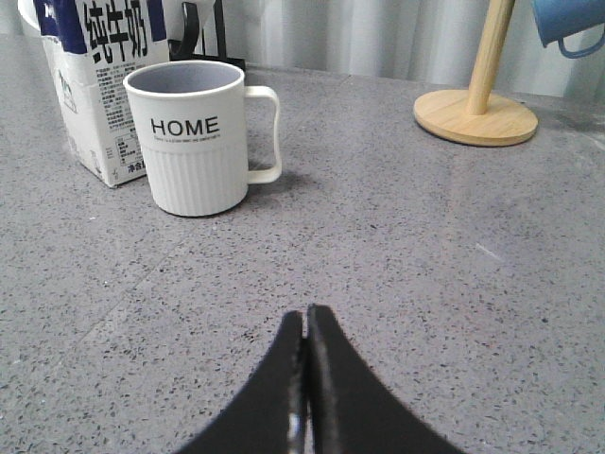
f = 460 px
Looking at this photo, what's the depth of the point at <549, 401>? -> ~22.8 centimeters.
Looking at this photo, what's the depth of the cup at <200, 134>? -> ~31.4 centimeters.
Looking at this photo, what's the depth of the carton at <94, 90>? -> ~33.9 centimeters.
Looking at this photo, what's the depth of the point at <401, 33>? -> ~67.6 centimeters.
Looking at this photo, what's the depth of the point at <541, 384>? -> ~23.6 centimeters.
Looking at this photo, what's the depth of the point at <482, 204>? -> ~37.7 centimeters.
